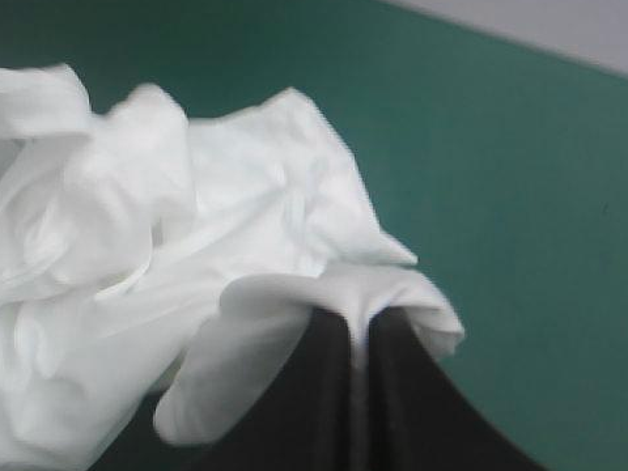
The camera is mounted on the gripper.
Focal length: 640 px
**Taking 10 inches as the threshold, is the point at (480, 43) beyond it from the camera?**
Yep.

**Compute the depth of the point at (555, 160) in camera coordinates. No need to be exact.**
Around 19 inches.

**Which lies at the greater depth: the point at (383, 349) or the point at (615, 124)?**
The point at (615, 124).

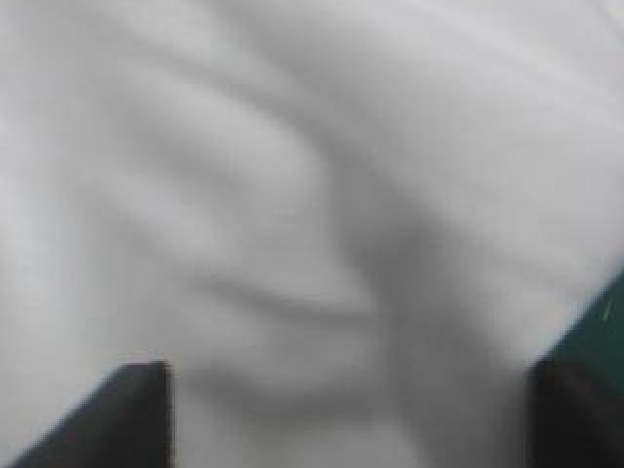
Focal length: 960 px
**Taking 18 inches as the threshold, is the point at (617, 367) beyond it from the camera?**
Nope.

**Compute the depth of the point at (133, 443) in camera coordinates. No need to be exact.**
Around 4 inches.

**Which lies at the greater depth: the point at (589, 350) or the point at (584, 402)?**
The point at (589, 350).

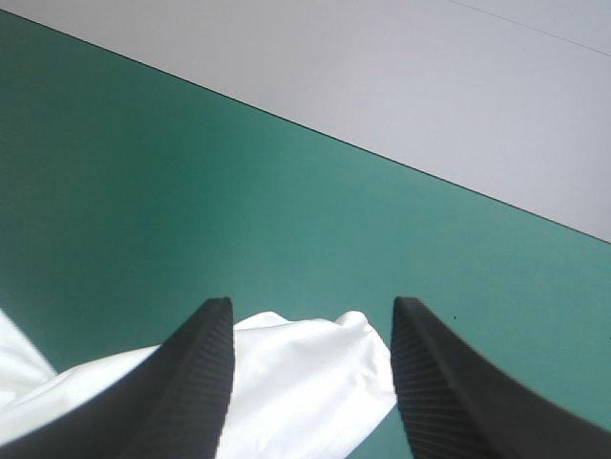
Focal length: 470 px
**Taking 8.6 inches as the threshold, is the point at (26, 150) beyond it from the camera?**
Yep.

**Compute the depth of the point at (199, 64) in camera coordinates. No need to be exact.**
Around 21 inches.

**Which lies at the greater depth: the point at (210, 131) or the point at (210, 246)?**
The point at (210, 131).

